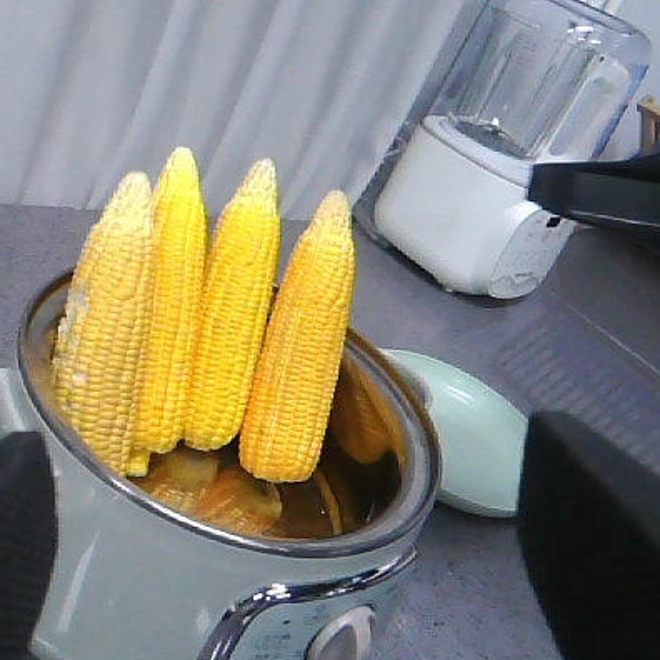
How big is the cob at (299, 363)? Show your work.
True span ≈ 18.1 cm
Edges: (271, 481), (341, 193)
Span in pixels = √((341 − 271)² + (481 − 193)²) = 296 px
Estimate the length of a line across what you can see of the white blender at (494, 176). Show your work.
True span ≈ 36.1 cm
Edges: (439, 280), (586, 6)
Span in pixels = √((586 − 439)² + (280 − 6)²) = 311 px
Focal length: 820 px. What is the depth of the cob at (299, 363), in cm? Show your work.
Depth = focal length × true span / span in pixels = 820 × 18.1 / 296 = 50.1 cm
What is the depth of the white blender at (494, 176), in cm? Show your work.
Depth = focal length × true span / span in pixels = 820 × 36.1 / 311 = 95.2 cm
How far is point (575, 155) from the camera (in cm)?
101.5
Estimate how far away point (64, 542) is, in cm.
36.6
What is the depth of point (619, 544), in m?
0.090
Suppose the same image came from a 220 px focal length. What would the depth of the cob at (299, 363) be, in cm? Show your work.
Depth = focal length × true span / span in pixels = 220 × 18.1 / 296 = 13.5 cm
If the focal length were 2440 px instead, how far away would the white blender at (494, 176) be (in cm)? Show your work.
Depth = focal length × true span / span in pixels = 2440 × 36.1 / 311 = 283.2 cm
